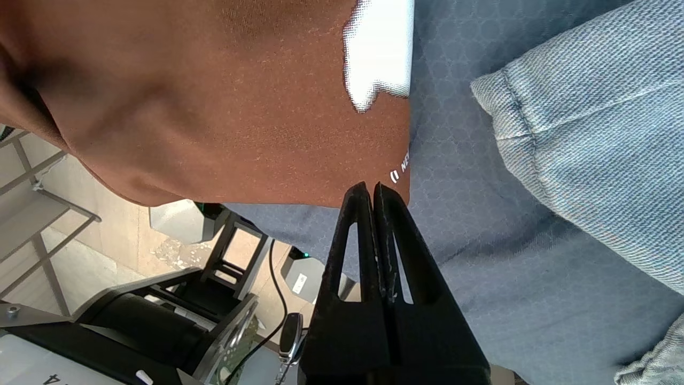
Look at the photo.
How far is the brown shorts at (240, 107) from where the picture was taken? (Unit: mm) The scene depth at the brown shorts at (240, 107) is 166 millimeters.
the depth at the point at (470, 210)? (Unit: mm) The point at (470, 210) sits 184 millimeters from the camera.
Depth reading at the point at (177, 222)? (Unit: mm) The estimated depth of the point at (177, 222) from the camera is 949 millimeters.
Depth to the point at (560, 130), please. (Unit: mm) The depth of the point at (560, 130) is 121 millimeters.
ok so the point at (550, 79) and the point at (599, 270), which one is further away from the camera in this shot Depth comparison of the point at (550, 79) and the point at (599, 270): the farther is the point at (599, 270).
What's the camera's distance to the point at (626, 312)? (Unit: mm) The distance between the lens and the point at (626, 312) is 204 millimeters.
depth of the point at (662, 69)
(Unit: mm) Measured from the camera, the point at (662, 69) is 105 millimeters away.
